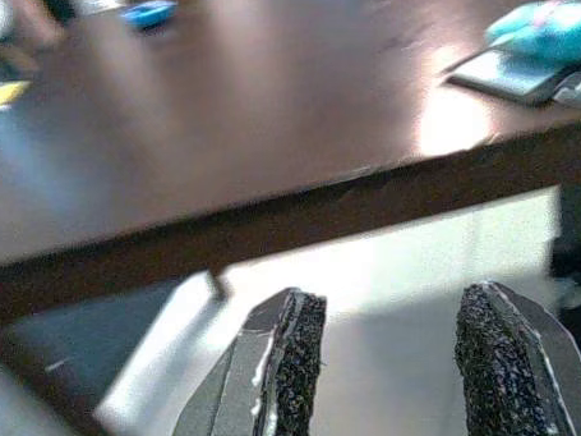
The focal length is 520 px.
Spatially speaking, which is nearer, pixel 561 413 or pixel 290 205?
pixel 561 413

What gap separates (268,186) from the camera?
0.39 m

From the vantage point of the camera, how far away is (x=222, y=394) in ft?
0.25

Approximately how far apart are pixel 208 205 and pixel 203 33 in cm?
52.7

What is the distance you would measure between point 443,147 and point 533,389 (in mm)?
313

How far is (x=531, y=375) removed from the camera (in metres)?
0.07

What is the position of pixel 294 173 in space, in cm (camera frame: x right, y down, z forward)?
(0.4, -3.3, 39.3)

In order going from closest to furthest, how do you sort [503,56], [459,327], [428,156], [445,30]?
[459,327]
[428,156]
[503,56]
[445,30]

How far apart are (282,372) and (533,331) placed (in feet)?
0.13

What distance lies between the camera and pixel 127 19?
93.4 centimetres

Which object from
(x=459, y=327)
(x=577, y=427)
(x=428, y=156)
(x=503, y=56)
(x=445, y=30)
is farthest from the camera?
(x=445, y=30)

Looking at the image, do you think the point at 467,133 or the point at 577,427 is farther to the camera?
the point at 467,133

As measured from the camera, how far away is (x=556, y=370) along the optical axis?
71mm

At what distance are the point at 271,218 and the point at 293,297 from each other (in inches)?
11.23

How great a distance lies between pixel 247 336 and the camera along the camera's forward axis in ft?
0.28

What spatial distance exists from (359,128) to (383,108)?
0.107 feet

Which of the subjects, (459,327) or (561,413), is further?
(459,327)

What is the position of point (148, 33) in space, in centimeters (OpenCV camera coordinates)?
(-23.0, -30.0, 88.1)

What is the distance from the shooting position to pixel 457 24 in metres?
0.53

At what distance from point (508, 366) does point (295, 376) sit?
3.4cm

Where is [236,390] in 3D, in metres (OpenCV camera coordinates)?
(-0.008, 0.025, 0.075)

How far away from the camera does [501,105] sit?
0.38m

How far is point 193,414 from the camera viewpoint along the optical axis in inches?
2.90
